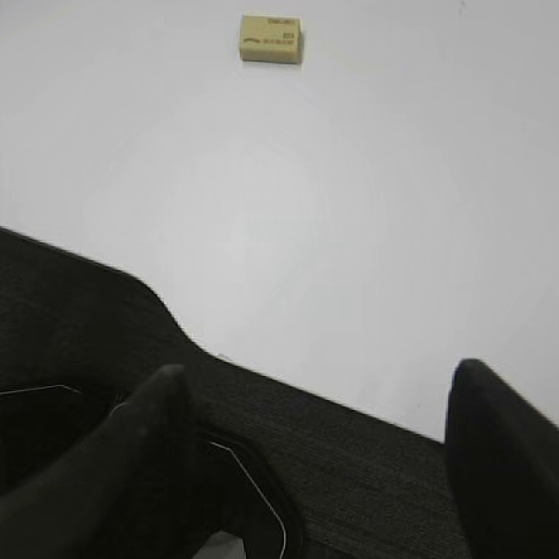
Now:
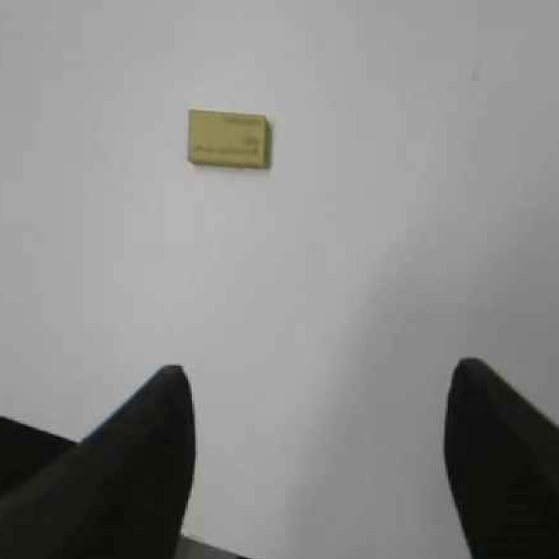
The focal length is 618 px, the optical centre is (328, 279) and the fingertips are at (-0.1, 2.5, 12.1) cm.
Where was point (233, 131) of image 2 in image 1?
[275, 28]
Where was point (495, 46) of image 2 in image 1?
out of view
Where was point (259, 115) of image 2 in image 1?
[294, 18]
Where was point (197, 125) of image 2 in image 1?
[248, 24]
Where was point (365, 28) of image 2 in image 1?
out of view
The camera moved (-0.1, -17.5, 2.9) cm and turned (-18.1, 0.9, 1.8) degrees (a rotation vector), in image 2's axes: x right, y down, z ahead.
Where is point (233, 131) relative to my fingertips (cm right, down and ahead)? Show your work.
Same point in image 1: (275, 28)
Lens distortion: small
Without the rotation = (275, 28) rotated by (18.1, -0.9, -1.8) degrees = (240, -242)
Parallax in y = -242 - 131 = -373 px
Pixels from centre = -242 - 279 = -521 px
Depth = (focal length × move down - pixels from centre × move ahead) / parallax = (618 × (-17.5) - (-521) × 2.9) / (-373) = (-10815 - (-1510.9)) / (-373) = -9304.1 / (-373) = 24.9 cm
Right of the camera = (x - centre x) × depth / focal length = (233 - 328) × 24.9 / 618 = -3.8 cm
Down from the camera = (y - centre y) × depth / focal length = (131 - 279) × 24.9 / 618 = -6.0 cm
From the fingertips = (right, down, depth) - fingertips = (-3.8, -6.0, 24.9) - (-0.1, 2.5, 12.1) = (-3.7, -8.5, 12.8) cm
If I closed now, would that point be between the fingertips? no
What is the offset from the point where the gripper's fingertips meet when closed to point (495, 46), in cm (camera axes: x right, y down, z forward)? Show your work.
Same point in image 1: out of view, so can't triangulate
Depth by eye ≈ 26.1 cm
Right of the camera = (x - centre x) × depth / focal length = (495 - 328) × 26.1 / 618 = 7.1 cm
Down from the camera = (y - centre y) × depth / focal length = (46 - 279) × 26.1 / 618 = -9.8 cm
From the fingertips = (right, down, depth) - fingertips = (7.1, -9.8, 26.1) - (-0.1, 2.5, 12.1) = (7.2, -12.3, 14.0) cm
If I closed now, would that point be between the fingertips? no
